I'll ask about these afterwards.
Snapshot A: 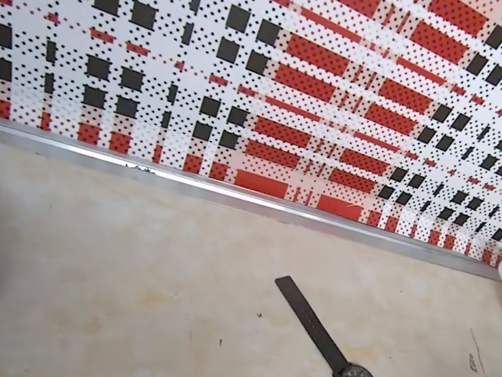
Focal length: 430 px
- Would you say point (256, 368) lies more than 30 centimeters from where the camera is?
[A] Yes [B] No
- [A]
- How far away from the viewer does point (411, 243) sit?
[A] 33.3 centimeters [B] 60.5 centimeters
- [B]
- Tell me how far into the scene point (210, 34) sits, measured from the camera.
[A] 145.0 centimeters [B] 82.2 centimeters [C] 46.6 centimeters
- [C]
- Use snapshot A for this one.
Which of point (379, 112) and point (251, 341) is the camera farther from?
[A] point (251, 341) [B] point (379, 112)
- [B]
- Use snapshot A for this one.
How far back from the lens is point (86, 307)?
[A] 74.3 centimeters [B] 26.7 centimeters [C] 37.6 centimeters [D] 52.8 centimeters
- [C]
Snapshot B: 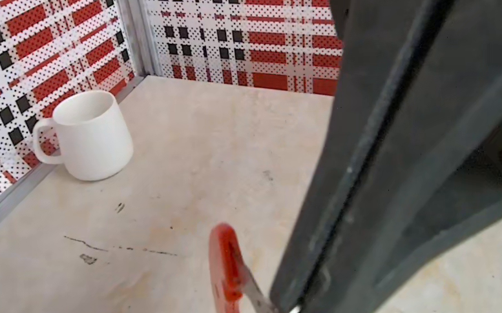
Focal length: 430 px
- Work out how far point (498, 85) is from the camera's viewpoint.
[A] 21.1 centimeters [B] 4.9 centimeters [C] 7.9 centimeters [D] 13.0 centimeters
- [C]
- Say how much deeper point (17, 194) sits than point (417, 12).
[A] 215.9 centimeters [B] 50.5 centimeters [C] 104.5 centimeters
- [B]
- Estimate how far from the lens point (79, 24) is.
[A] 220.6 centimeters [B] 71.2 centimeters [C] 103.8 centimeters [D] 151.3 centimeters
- [B]
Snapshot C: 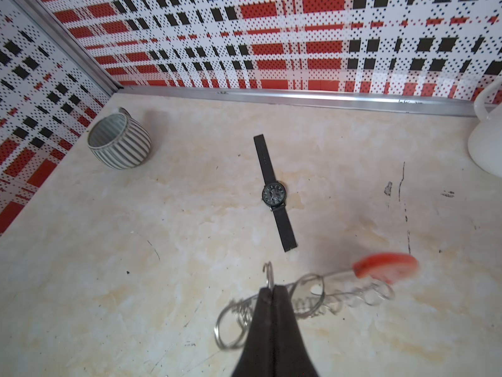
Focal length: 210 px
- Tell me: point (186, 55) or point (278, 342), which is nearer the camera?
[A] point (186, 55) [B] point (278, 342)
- [B]
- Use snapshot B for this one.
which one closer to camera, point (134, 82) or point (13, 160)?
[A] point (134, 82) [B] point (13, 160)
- [B]
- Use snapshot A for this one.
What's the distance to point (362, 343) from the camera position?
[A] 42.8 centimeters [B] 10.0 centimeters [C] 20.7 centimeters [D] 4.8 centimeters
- [A]
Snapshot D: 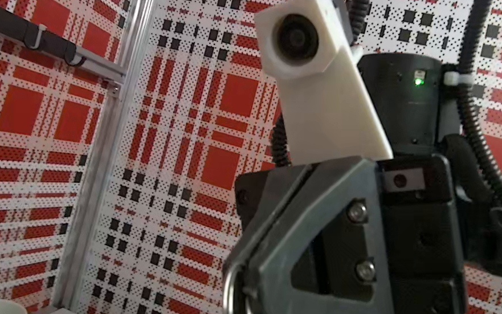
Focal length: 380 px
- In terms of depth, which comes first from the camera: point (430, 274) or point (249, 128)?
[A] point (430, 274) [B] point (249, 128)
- [A]
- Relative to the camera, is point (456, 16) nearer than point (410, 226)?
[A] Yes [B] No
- [B]
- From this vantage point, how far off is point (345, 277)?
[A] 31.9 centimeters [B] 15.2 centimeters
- [B]
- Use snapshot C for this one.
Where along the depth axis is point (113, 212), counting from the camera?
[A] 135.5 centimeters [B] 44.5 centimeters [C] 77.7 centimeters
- [B]
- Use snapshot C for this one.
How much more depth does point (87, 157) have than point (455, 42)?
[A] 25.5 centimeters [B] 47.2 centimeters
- [A]
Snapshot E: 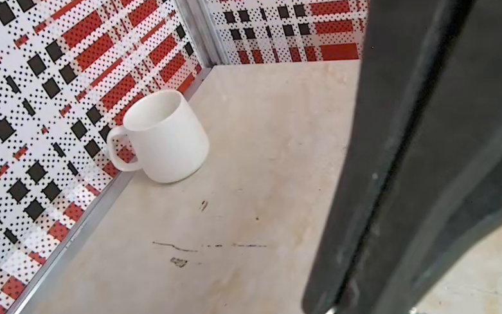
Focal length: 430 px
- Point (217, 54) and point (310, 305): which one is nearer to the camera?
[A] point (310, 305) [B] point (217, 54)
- [A]
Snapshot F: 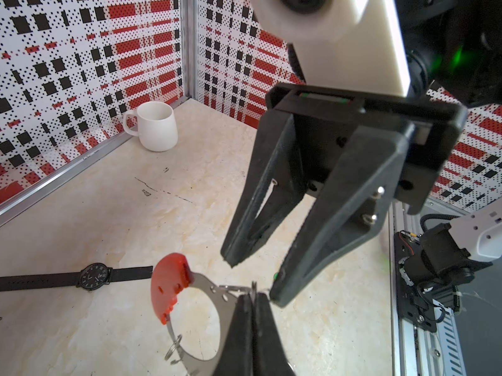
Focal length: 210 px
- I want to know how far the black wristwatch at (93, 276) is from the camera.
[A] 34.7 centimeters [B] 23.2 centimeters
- [A]
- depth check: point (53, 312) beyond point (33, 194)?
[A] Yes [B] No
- [B]
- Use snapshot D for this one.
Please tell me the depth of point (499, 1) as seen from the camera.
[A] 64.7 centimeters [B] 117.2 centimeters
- [A]
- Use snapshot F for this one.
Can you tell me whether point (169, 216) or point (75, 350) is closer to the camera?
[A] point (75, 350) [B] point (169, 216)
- [A]
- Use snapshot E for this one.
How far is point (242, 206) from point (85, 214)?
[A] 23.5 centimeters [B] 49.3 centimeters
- [A]
